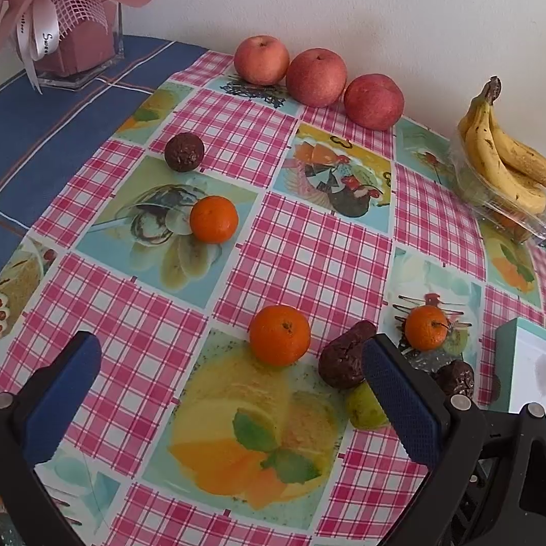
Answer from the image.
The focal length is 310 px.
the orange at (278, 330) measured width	0.037 m
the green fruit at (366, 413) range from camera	0.155 m
